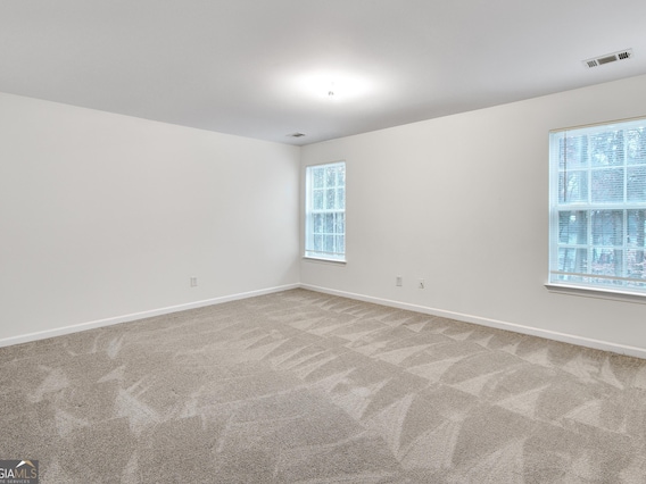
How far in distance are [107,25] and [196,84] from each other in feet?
3.32

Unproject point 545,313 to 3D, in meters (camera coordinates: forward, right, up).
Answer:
(3.59, 2.24, -0.72)

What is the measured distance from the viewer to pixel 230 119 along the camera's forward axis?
173 inches

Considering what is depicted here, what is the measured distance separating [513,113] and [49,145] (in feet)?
15.6

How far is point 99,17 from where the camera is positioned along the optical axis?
2.17 m

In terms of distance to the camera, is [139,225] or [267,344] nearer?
[267,344]

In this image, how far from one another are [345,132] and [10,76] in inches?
140

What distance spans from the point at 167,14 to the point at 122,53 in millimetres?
759

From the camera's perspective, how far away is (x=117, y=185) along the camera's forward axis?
164 inches

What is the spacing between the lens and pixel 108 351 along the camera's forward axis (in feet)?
10.9

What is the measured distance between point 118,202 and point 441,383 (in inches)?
153

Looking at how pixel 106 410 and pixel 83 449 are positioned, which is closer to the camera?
pixel 83 449

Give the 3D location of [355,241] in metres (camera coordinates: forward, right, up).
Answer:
(5.33, 0.48, 0.01)

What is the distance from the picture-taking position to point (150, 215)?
446cm

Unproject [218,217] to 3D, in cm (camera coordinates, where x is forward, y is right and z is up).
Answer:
(512, -147, 35)

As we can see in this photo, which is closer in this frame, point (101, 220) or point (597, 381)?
point (597, 381)

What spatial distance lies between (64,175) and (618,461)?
4.98 metres

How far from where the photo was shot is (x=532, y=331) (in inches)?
144

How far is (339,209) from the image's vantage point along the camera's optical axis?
222 inches

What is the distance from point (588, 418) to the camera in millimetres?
2167

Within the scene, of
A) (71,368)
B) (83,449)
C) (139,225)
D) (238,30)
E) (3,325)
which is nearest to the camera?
(83,449)

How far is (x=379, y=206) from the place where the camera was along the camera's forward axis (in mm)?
5005

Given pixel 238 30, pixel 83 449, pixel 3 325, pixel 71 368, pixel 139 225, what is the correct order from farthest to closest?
pixel 139 225, pixel 3 325, pixel 71 368, pixel 238 30, pixel 83 449
